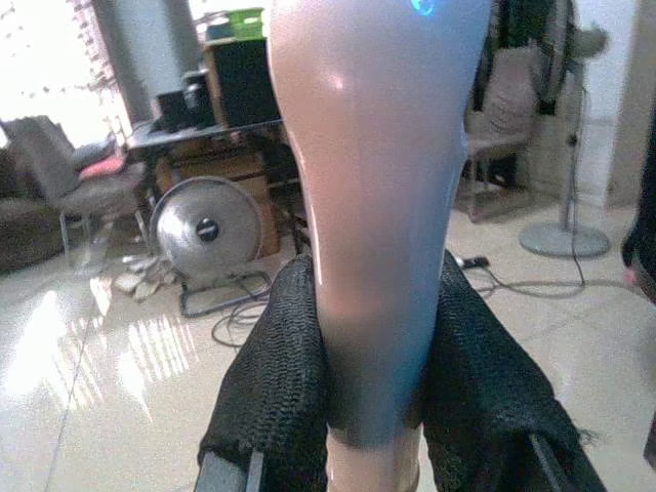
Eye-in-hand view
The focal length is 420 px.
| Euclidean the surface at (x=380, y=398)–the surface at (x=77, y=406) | 143 centimeters. |
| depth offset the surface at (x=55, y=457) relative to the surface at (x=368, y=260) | 99 centimeters. |
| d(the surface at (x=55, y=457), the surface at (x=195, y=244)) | 76 centimeters. |
